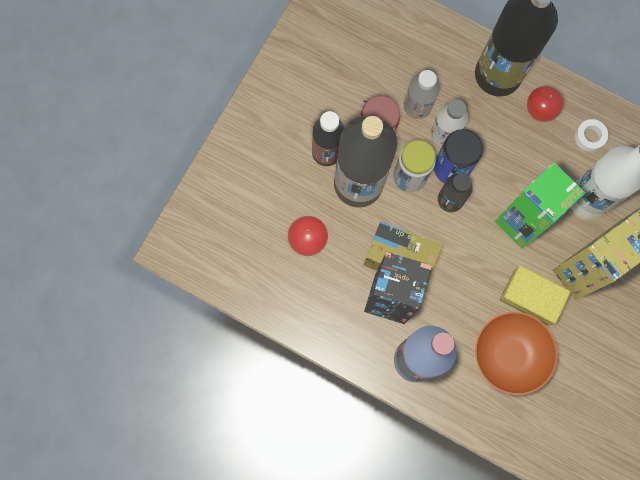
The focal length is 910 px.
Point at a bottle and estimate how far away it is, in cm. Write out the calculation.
Location: (364, 160)
Edge pixels: (338, 152), (389, 169)
Span in the image = sqrt((389 - 338)^2 + (169 - 152)^2) = 54 px
True span: about 8.5 cm
Distance = focal length * true span / span in the image = 910 * 8.5 / 54 = 143.2 cm
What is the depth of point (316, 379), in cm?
214.1
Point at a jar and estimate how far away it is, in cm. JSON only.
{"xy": [414, 166], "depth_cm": 149.4}
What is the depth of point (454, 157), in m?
1.502
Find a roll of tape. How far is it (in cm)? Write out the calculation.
Location: (597, 128)
Edge pixels: (580, 146), (602, 124)
Span in the image = sqrt((602 - 580)^2 + (146 - 124)^2) = 31 px
True span: about 5.9 cm
Distance = focal length * true span / span in the image = 910 * 5.9 / 31 = 173.2 cm
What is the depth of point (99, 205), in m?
2.215
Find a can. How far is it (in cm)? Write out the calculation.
Location: (458, 154)
Edge pixels: (448, 177), (471, 131)
Span in the image = sqrt((471 - 448)^2 + (177 - 131)^2) = 51 px
True span: about 8.9 cm
Distance = focal length * true span / span in the image = 910 * 8.9 / 51 = 158.8 cm
